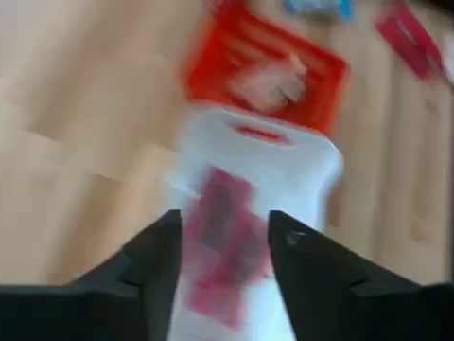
The gripper tips — how far from the red tray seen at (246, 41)?
Answer: 29.5 cm
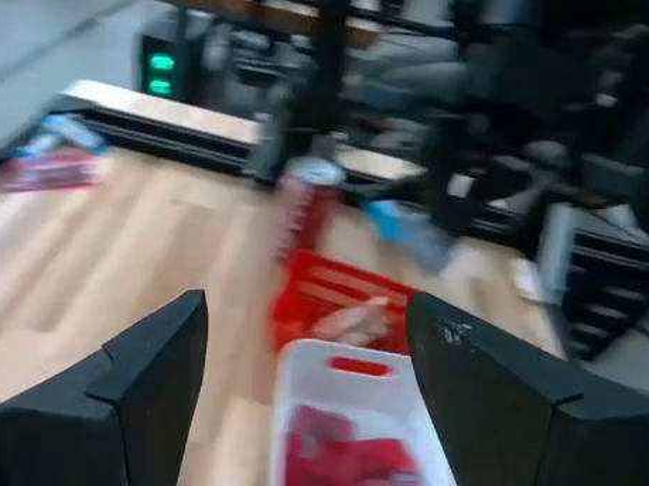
The gripper tips — how far from the red soda can?
Answer: 38.7 cm
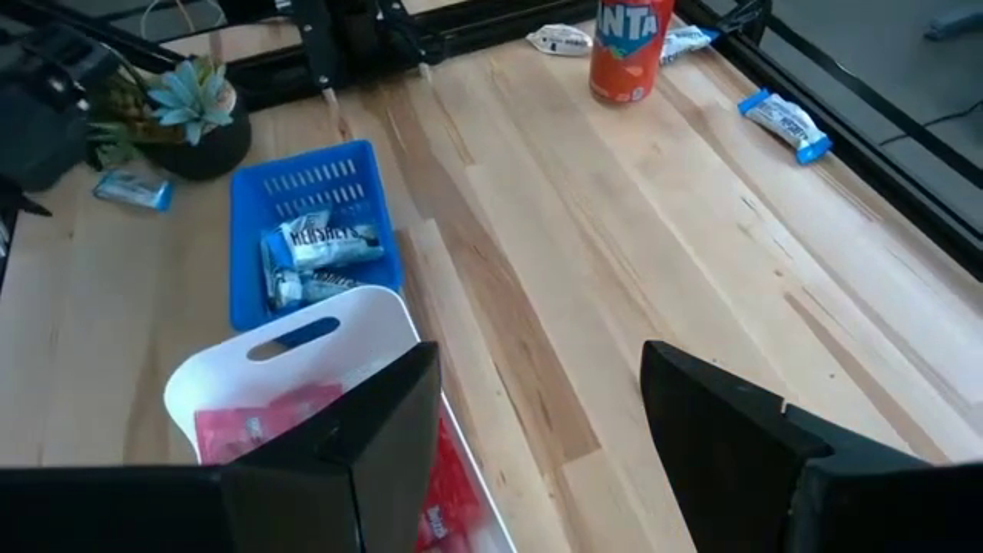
The gripper tips — how far from the blue tray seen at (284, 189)?
Answer: 37.0 cm
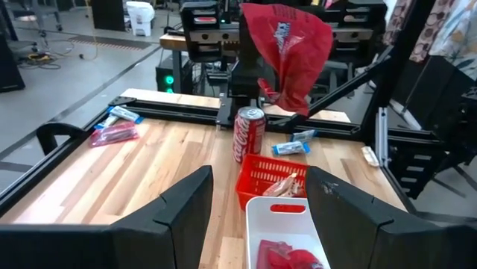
The gripper tips — how far from the red soda can?
Answer: 38.5 cm
